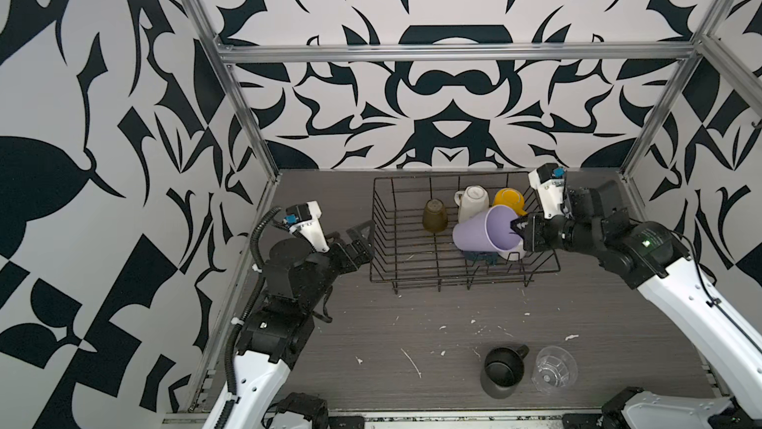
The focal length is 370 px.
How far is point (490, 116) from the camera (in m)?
1.132
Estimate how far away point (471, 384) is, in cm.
82.3
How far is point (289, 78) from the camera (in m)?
1.028
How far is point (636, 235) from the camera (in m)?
0.491
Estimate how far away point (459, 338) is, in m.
0.893
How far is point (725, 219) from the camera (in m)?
0.869
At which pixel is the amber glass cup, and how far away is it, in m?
(435, 216), 1.019 m
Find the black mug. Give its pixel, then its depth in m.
(503, 367), 0.833 m
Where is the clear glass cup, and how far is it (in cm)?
(556, 370), 83.2 cm
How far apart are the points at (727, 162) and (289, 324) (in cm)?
97.9
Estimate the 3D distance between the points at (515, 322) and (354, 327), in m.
0.389
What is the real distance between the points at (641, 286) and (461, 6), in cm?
73.4
